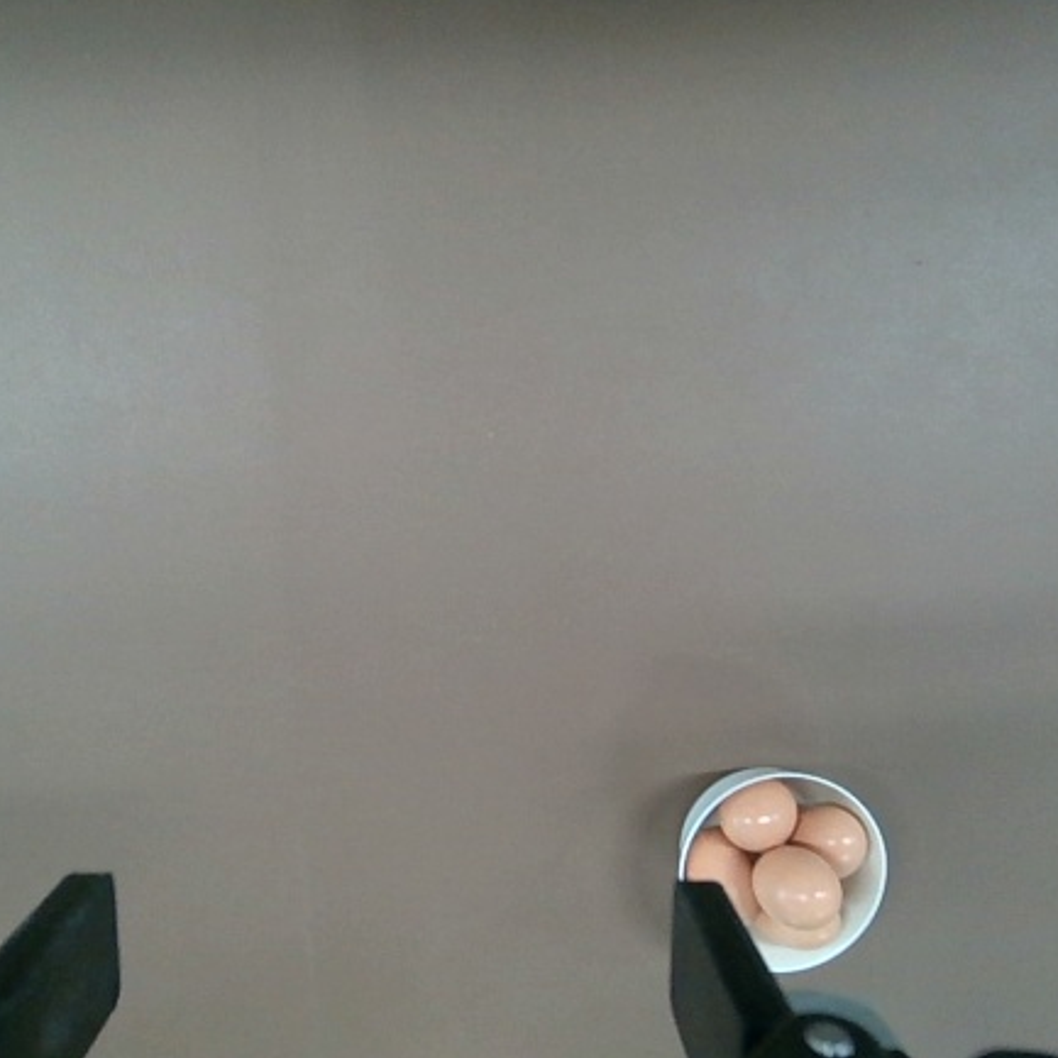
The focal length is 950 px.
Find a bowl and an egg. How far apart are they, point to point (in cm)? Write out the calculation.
Bowl: pixel (814, 790), depth ≈ 55.3 cm
Egg: pixel (761, 809), depth ≈ 52.9 cm
Gap in the image plane ≈ 4.0 cm
Depth gap = 55.3 − 52.9 = 2.4 cm
Distance = √(gap in the image plane² + depth gap²) = √(4.0² + 2.4²) = 4.7 cm
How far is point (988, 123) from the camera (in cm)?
52.8
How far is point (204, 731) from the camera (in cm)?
56.4
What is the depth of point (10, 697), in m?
0.562
